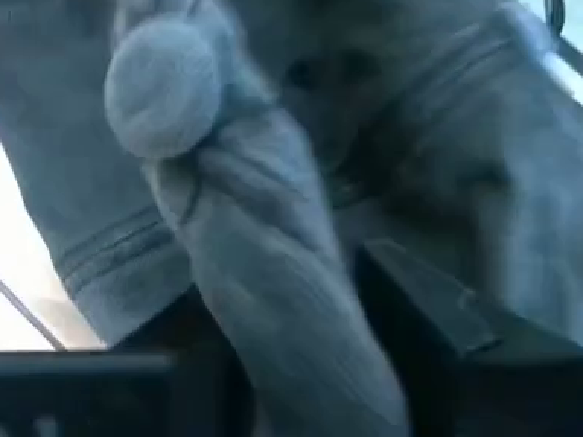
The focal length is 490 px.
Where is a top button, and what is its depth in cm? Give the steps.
Pixel: (166, 82)
Edge pixels: (105, 96), (219, 77)
Size in the image = sqrt((219 - 105)^2 + (96 - 77)^2) = 116 px
True size: about 1.7 cm
Distance = focal length * true size / size in the image = 490 * 1.7 / 116 = 7.2 cm
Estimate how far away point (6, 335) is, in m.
0.227
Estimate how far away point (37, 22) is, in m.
0.109
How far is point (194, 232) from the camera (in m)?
0.068
